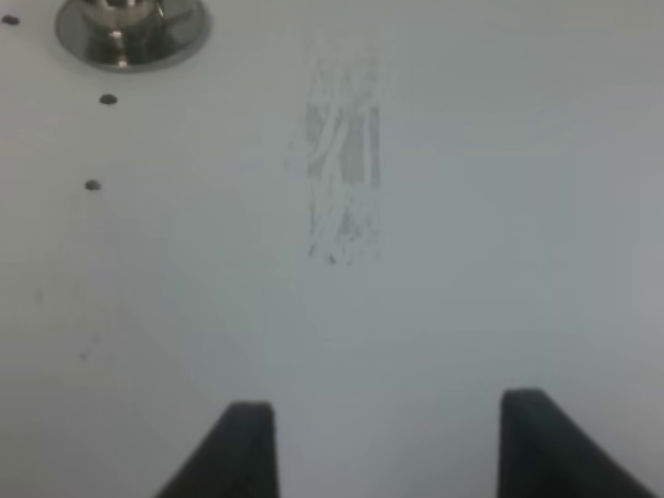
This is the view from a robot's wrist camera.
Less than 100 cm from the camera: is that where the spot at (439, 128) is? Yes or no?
Yes.
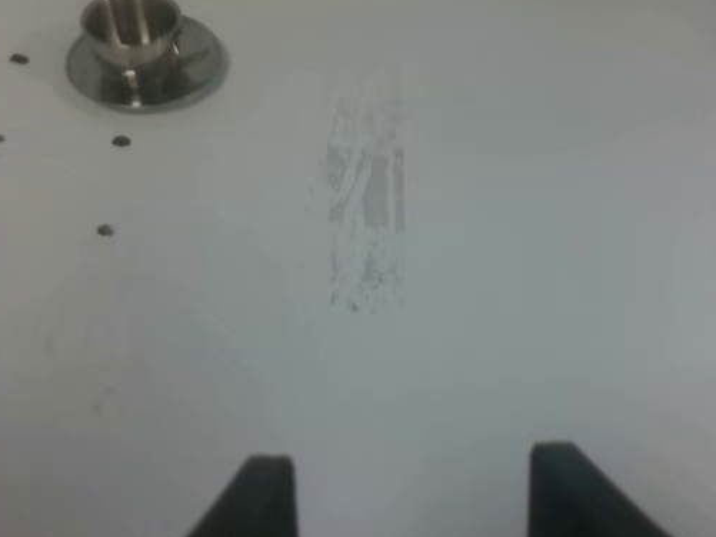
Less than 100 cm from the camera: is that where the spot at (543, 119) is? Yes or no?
Yes.
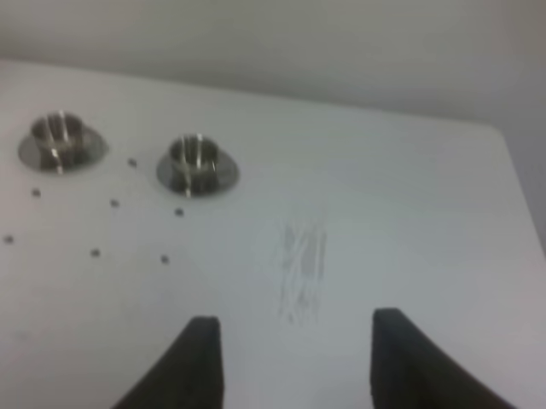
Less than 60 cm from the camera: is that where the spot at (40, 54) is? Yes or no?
No.
